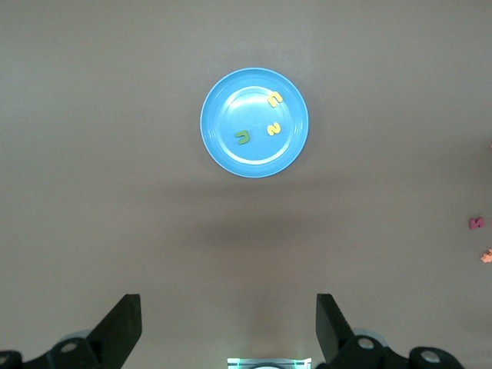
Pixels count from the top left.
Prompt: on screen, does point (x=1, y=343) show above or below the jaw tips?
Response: below

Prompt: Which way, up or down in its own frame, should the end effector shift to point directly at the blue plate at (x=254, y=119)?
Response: up

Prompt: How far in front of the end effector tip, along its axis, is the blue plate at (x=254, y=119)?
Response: 41.0 centimetres

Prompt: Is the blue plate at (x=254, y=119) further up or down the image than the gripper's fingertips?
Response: up

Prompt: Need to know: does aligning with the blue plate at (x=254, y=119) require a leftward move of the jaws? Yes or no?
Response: no

